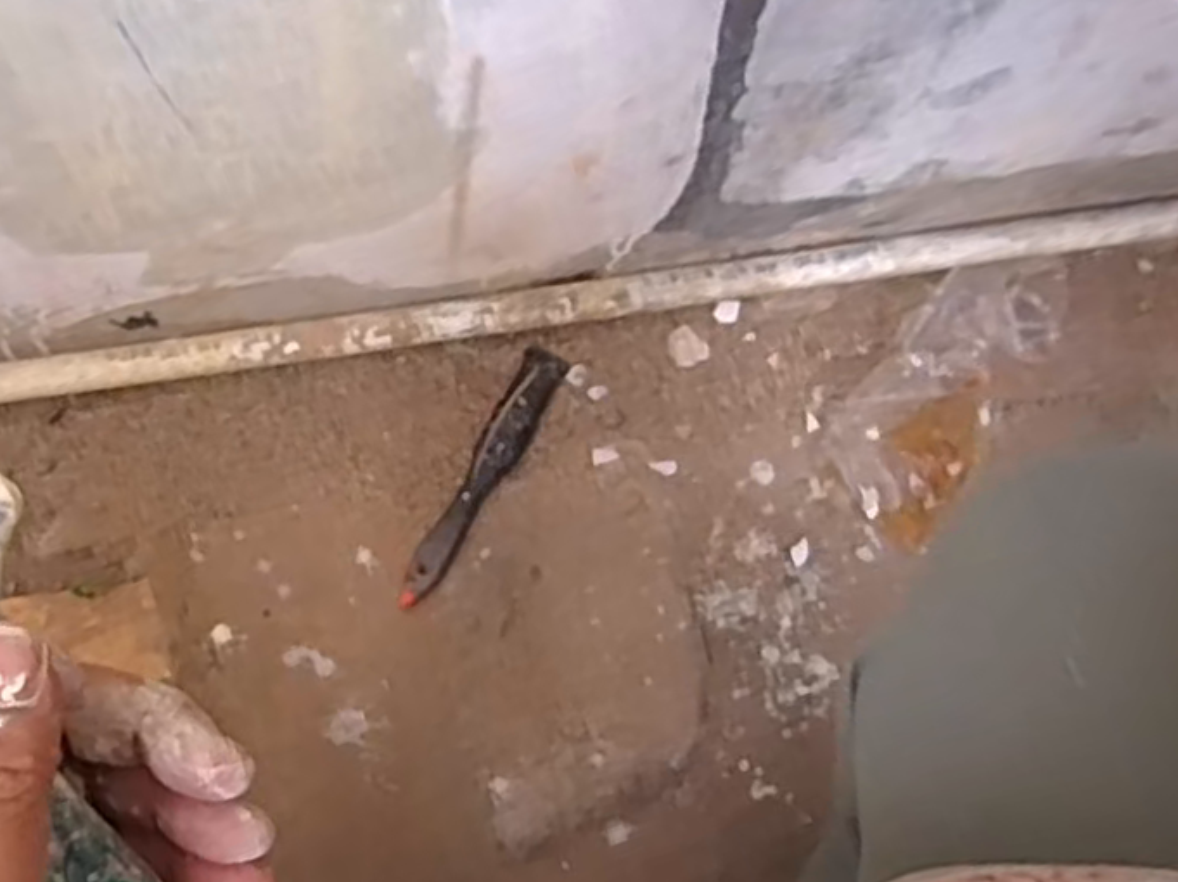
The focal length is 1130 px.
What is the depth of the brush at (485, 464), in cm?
66.4
